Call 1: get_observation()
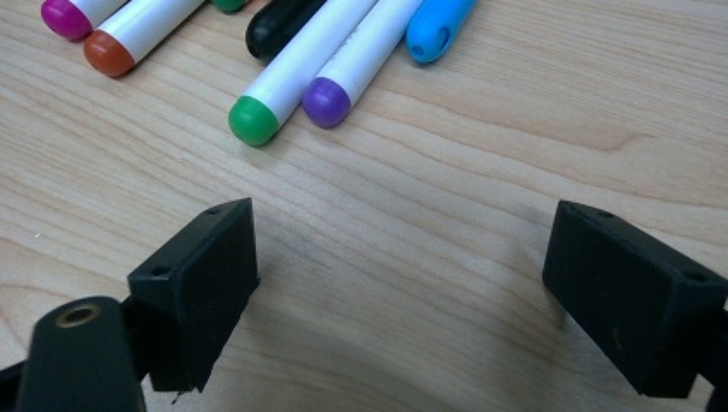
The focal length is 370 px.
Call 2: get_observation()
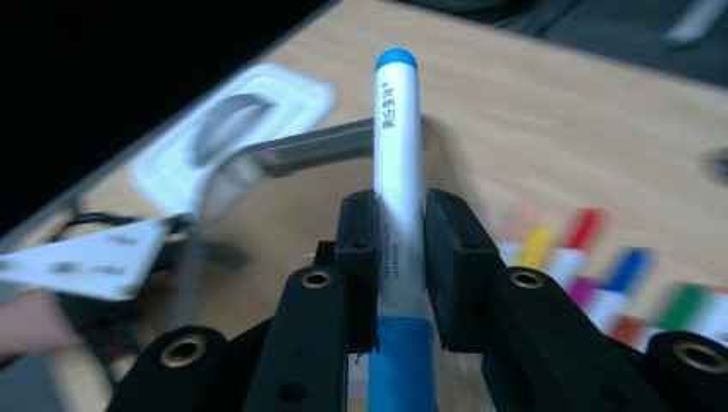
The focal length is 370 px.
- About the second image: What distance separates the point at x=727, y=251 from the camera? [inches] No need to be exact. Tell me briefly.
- Roughly 11 inches.
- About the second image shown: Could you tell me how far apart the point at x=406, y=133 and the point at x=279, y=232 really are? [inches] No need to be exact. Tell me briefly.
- roughly 11 inches
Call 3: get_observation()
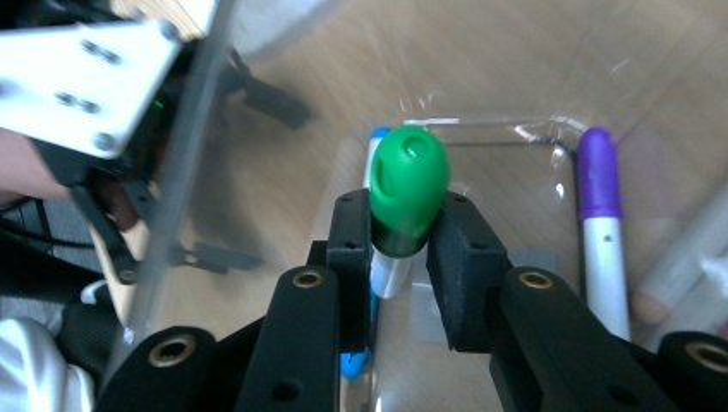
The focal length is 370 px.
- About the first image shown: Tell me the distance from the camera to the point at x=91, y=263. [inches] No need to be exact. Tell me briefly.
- Around 4 inches.
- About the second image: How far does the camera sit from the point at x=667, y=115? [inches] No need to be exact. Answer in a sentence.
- It's about 14 inches away.
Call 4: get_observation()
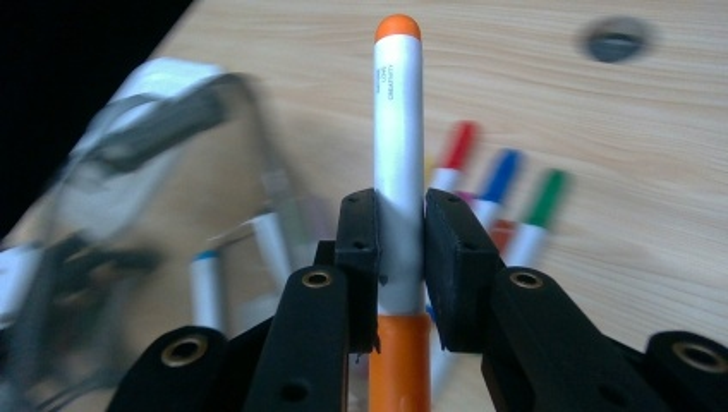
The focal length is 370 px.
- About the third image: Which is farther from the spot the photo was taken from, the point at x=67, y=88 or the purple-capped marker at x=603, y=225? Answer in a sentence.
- That would be the purple-capped marker at x=603, y=225.
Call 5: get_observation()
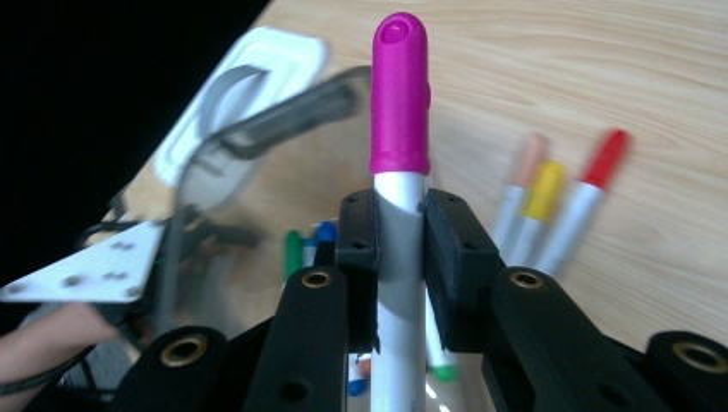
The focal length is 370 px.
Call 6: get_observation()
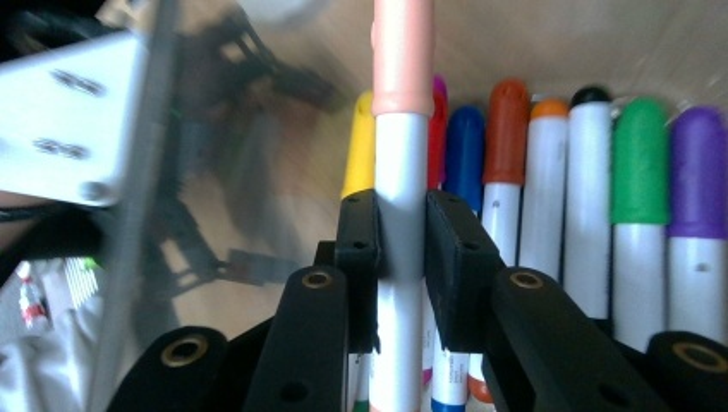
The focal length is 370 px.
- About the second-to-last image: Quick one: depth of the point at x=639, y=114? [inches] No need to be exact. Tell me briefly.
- 10 inches or so.
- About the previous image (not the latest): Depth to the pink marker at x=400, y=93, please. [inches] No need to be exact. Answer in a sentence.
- Its depth is about 4 inches.
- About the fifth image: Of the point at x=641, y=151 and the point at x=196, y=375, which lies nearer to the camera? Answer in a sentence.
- It's the point at x=196, y=375.
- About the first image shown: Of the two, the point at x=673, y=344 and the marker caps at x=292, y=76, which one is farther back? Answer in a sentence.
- That would be the marker caps at x=292, y=76.
